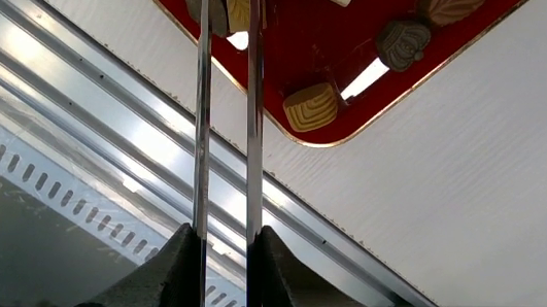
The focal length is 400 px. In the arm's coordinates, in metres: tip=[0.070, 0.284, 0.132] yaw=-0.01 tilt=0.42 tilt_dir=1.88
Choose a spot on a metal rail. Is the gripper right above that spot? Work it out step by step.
Metal rail: at (58, 72)
Spot straight below the gripper: (256, 125)
Offset right in the picture ≈ -0.126 m
Offset up in the picture ≈ 0.030 m
Picture right, in the arm's axes = (cos(yaw), sin(yaw)) = (cos(-0.01), sin(-0.01)) = (1.000, -0.010)
Picture up, in the arm's axes = (-sin(yaw), cos(yaw)) = (0.010, 1.000)
Move = offset right × picture right + offset up × picture up = -0.126 × (1.000, -0.010) + 0.030 × (0.010, 1.000) = (-0.126, 0.031) m
New position = tip + move = (0.070, 0.284) + (-0.126, 0.031) = (-0.056, 0.315) m
Length of the move = √((-0.126)² + 0.031²) = 0.130 m
Lined up (within 0.02 m)? 0.130 ≥ 0.02, so no
